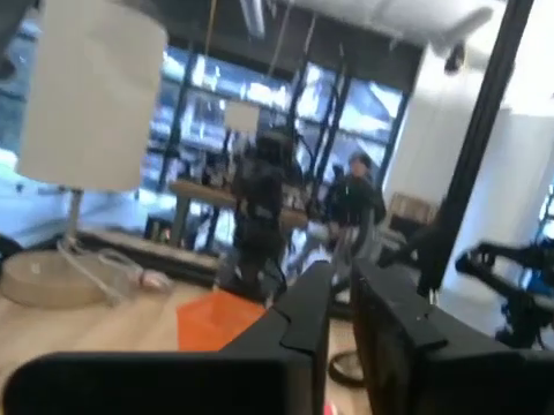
Does the spot at x=95, y=60 lie farther from the camera than the spot at x=185, y=58? (yes/no)
no
How far is the spot at x=105, y=16 from me, looking through this camera in cm?
About 48.9 centimetres.
How distant is the spot at x=426, y=253 from the spot at x=407, y=317 in cm?
Approximately 72.3 centimetres.
Quick check: how far is the spot at x=202, y=20 from the spot at x=185, y=58 in cm?
My estimate is 44.9 centimetres.
Which is further off, the spot at x=407, y=317 or the spot at x=426, y=253?
The spot at x=426, y=253 is the more distant one.
Tell me how far into the scene the spot at x=202, y=20 sits, measured from the camera. I need it in cm.
Estimated at 415.2 centimetres.
Next, the distance between the spot at x=81, y=160 and the spot at x=95, y=60. I need it in cm.
Roughly 13.1 centimetres.
